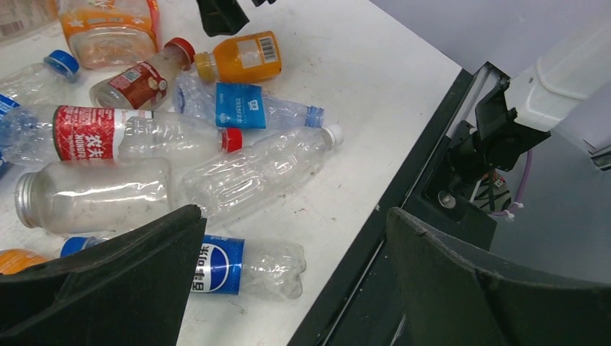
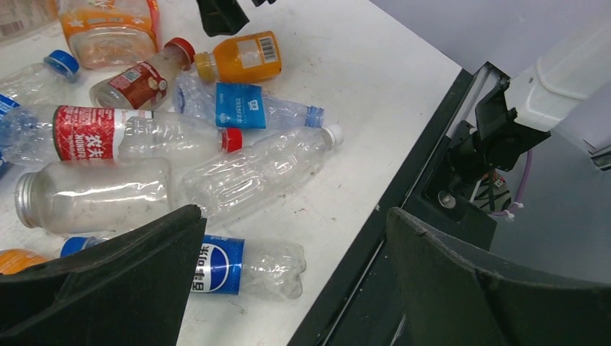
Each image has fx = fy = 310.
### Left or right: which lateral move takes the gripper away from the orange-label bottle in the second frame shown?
Right

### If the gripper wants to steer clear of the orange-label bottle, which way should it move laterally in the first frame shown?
Right

